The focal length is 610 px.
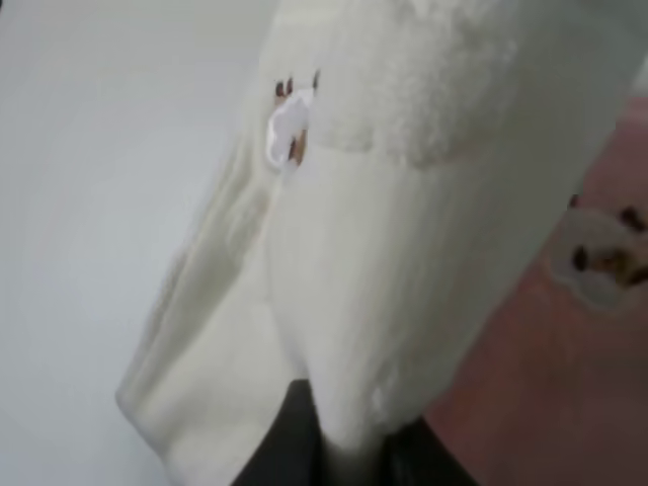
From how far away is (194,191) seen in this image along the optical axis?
1.091 feet

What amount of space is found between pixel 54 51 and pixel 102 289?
6.91 inches

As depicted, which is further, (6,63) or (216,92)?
(6,63)

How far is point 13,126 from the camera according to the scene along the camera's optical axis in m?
0.471

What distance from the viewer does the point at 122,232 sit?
37.2 cm

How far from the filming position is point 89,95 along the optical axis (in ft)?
1.342

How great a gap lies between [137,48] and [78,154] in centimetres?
8.6

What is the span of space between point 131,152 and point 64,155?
7.6cm

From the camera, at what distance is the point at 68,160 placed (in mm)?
416

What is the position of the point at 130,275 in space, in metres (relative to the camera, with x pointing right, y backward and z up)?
(-0.115, -0.363, -0.018)

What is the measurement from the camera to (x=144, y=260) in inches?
13.99

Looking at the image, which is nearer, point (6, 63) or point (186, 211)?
point (186, 211)

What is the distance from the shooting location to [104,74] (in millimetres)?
394

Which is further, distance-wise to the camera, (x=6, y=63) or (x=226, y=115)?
(x=6, y=63)

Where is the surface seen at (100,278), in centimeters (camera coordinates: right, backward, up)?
(-13.8, -38.1, -2.0)

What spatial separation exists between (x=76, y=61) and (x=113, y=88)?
4.2 cm

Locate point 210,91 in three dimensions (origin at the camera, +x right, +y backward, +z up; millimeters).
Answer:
(-63, -333, 83)

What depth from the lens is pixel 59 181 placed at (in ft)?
1.379

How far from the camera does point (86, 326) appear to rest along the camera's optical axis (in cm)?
38.6

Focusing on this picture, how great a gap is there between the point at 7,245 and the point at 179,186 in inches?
7.69
